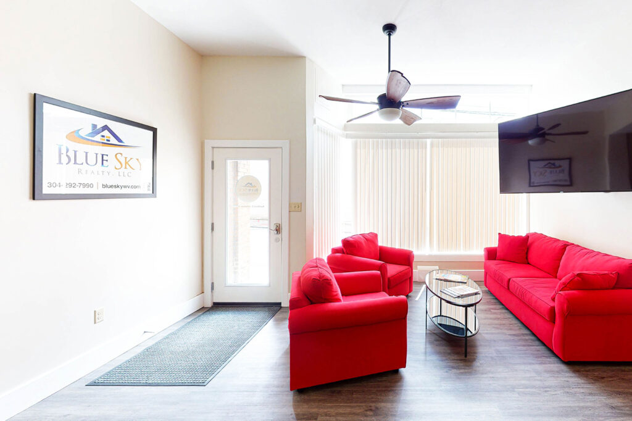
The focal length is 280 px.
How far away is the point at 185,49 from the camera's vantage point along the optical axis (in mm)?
3344

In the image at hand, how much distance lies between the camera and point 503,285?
11.2ft

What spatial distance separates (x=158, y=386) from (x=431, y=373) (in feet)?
6.83

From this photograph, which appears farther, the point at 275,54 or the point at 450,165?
the point at 450,165

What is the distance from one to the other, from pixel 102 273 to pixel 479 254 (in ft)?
16.5

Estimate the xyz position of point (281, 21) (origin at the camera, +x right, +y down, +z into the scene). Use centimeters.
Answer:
(-36, -196, 294)

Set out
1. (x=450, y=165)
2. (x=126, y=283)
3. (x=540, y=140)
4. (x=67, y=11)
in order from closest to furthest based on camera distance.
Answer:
(x=67, y=11) < (x=126, y=283) < (x=540, y=140) < (x=450, y=165)

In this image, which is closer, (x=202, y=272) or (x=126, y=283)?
(x=126, y=283)

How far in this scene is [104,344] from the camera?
2.39m

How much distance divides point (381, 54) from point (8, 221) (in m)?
3.88

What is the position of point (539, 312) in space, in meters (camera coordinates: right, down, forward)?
(2.05, 0.93, 2.58)

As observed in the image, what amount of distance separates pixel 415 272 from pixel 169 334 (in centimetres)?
360

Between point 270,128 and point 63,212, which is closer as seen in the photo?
point 63,212

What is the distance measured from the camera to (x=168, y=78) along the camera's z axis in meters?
3.08

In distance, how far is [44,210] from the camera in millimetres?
1956

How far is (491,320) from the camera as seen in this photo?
3174mm

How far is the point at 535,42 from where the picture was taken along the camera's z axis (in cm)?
328

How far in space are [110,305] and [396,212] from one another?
3.91 metres

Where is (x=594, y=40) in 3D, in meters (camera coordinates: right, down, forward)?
(3.16, -1.93, 3.21)

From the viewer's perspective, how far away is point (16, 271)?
71.3 inches

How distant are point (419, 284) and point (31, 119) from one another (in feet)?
15.5

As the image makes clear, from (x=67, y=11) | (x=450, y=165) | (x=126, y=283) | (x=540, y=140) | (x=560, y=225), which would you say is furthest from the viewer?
(x=450, y=165)

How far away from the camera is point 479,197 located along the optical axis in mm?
4652
